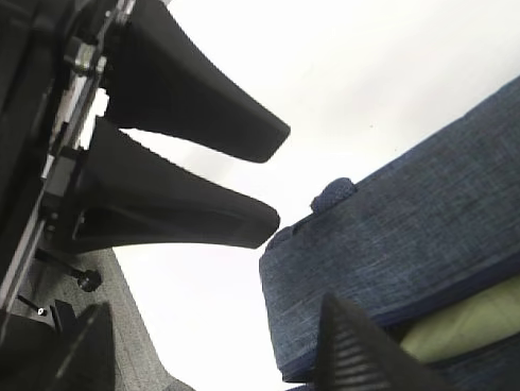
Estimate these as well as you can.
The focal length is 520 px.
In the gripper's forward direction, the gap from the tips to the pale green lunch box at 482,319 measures 0.05 metres.
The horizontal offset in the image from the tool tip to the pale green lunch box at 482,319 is 0.09 metres to the right.
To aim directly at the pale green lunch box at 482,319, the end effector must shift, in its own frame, down.
